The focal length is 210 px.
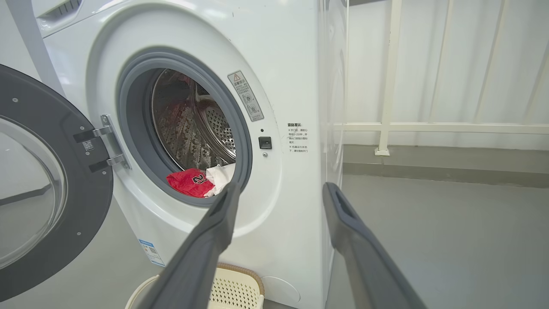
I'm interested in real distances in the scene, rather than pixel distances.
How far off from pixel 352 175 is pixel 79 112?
1066 mm

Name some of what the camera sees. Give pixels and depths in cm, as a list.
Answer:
- white railing [389, 86]: 92.2 cm

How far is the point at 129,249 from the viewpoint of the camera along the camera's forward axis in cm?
76.6

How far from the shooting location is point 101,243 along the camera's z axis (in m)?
0.816

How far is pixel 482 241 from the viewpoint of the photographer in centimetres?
62.3

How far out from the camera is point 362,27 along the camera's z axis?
89.2 cm

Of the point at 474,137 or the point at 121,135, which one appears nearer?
the point at 121,135

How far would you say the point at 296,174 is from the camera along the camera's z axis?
1.078 ft

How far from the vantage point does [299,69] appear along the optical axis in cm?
26.3

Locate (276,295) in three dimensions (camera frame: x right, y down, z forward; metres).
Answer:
(0.006, 0.321, 0.479)

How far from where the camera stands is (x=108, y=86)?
41.5cm

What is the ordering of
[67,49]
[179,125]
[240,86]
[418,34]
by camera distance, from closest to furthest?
[240,86] < [67,49] < [179,125] < [418,34]

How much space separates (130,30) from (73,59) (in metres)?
0.161

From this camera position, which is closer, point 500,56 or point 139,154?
point 139,154

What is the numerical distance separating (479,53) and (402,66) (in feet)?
0.940

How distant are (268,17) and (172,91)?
0.460 meters

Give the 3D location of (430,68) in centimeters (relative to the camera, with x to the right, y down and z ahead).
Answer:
(67.9, -38.3, 88.1)

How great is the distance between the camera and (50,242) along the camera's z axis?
0.397 m
